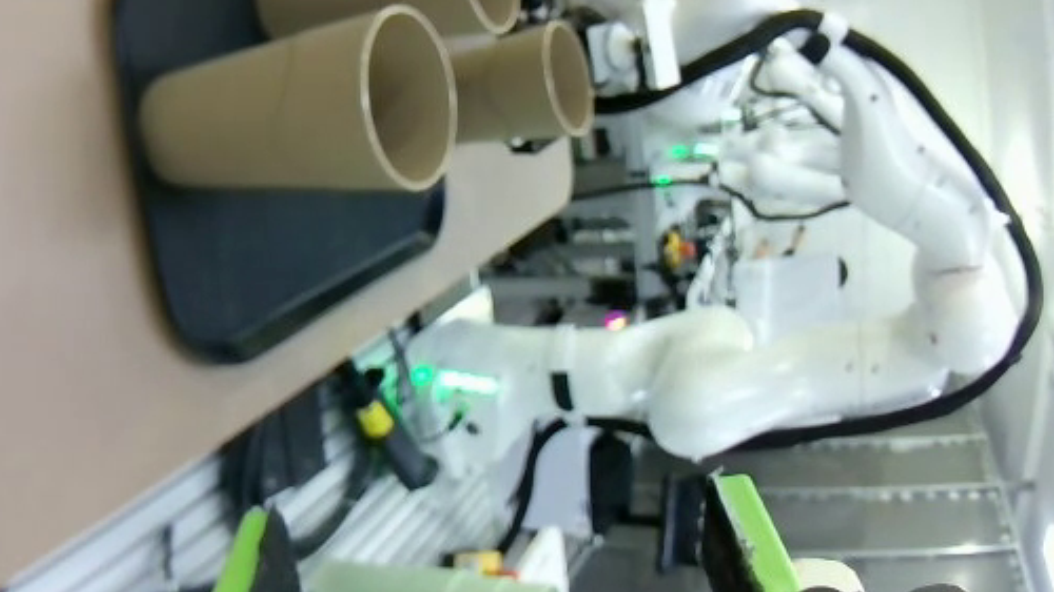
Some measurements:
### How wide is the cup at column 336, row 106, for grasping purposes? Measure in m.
Approximately 0.072 m.

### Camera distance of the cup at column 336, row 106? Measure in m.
Approximately 0.323 m.

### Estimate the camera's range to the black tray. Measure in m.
Approximately 0.485 m.

